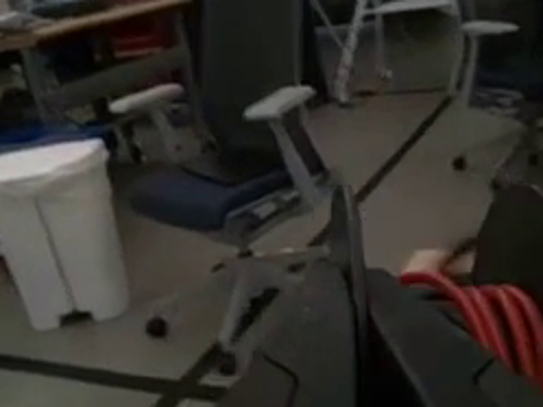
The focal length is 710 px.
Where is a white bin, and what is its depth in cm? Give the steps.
Pixel: (42, 186)
Edge pixels: (4, 245), (113, 226)
Span in pixels = sqrt((113 - 4)**2 + (245 - 226)**2) = 111 px
Actual span ~ 37.9 cm
Depth = focal length * actual span / span in pixels = 710 * 37.9 / 111 = 242.4 cm
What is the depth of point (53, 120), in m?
3.354
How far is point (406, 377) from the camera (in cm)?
7.6
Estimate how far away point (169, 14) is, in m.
3.798
